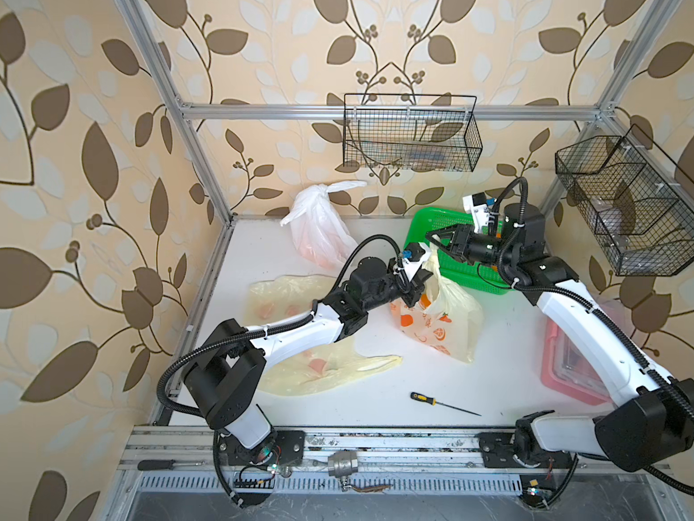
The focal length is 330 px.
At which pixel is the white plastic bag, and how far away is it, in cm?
(322, 237), 100.2 cm
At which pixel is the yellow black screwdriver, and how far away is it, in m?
(421, 397), 0.821 m
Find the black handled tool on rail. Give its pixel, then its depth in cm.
(160, 465), 71.8 cm
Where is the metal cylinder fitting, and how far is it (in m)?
(342, 463), 0.700 m
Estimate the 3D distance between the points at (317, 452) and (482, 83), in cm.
101.7
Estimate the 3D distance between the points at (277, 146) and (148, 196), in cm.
39.3
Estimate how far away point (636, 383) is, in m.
0.413
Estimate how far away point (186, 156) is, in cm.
102.5
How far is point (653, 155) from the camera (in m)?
0.783
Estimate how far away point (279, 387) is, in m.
0.835
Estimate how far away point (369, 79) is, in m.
0.879
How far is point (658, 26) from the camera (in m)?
0.755
